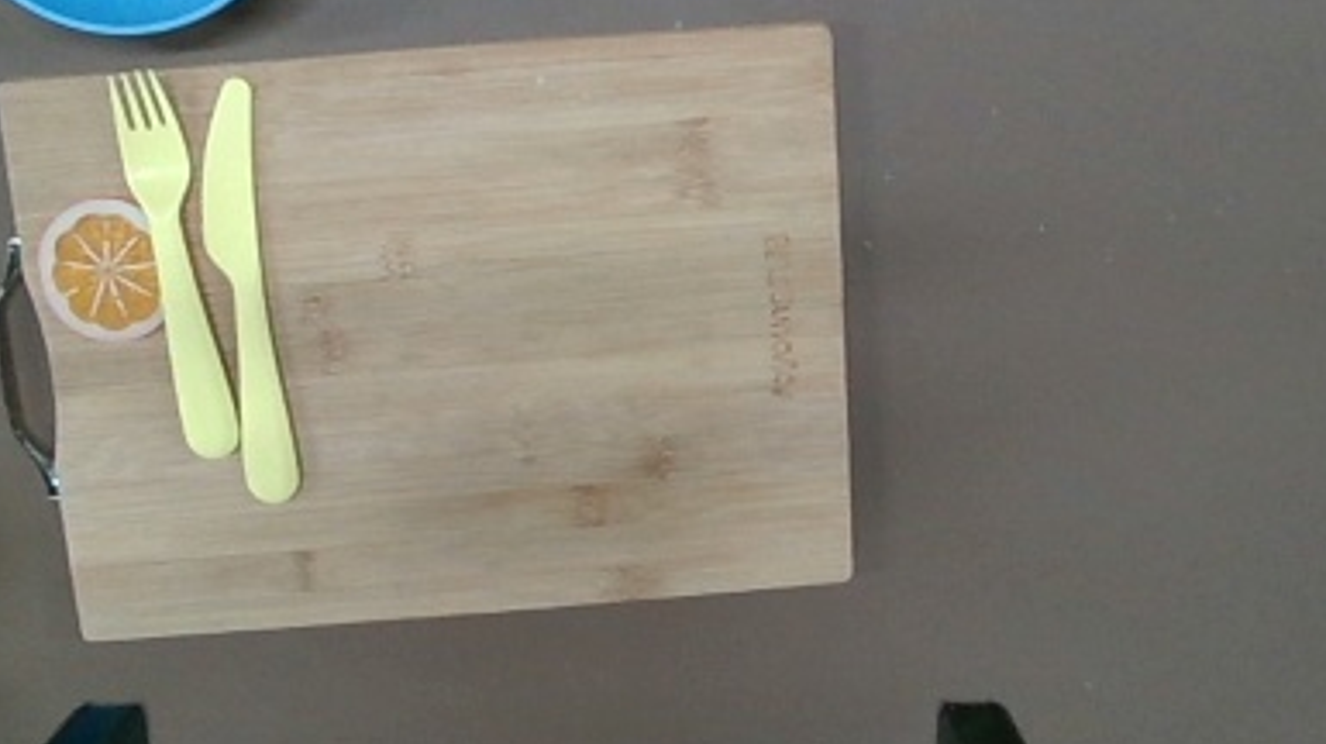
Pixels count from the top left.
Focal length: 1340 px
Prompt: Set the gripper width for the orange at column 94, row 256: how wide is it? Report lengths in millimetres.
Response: 47

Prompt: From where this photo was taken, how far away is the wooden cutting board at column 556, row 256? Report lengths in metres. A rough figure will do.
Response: 0.54

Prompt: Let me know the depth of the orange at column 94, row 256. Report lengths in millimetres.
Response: 528

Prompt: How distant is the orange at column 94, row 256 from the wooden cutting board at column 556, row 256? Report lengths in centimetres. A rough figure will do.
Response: 18

